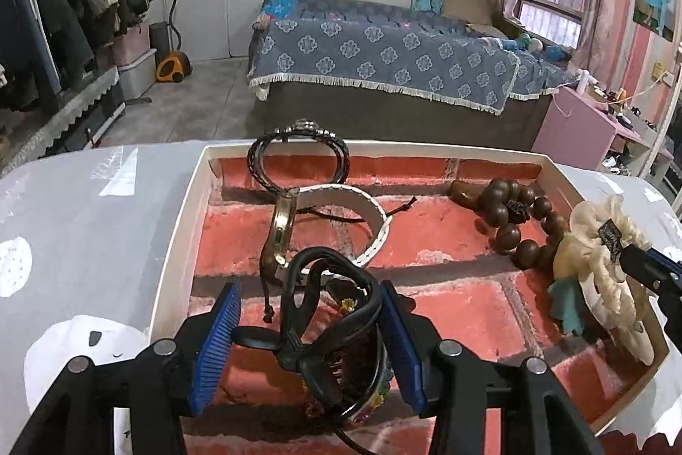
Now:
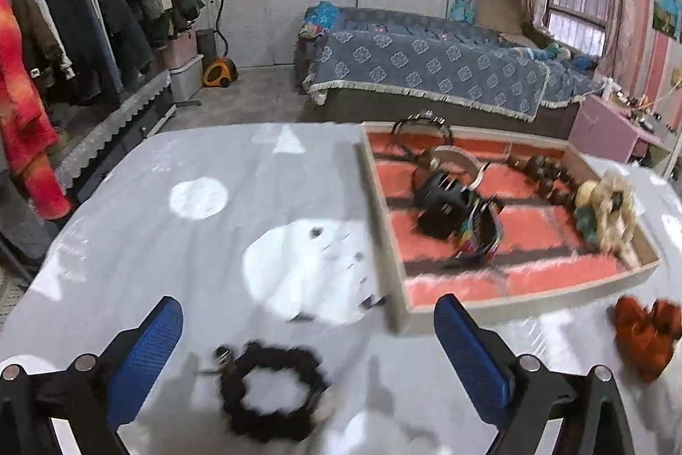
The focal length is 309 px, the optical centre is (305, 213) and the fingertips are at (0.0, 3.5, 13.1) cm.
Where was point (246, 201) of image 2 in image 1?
[48, 275]
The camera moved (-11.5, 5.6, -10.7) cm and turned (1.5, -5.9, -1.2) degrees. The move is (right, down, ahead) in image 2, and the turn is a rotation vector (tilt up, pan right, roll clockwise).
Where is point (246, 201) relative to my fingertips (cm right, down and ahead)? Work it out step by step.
In image 1: (48, 275)
Lens distortion: too large to triangulate
Estimated depth ≈ 28.2 cm
Right of the camera = (x - centre x) · depth / focal length = (246 - 305) · 28.2 / 309 = -5.4 cm
Down from the camera = (y - centre y) · depth / focal length = (201 - 213) · 28.2 / 309 = -1.1 cm
From the fingertips = (right, down, depth) - fingertips = (-5.4, -1.1, 28.2) - (0.0, 3.5, 13.1) = (-5.4, -4.6, 15.1) cm
Between the fingers? no
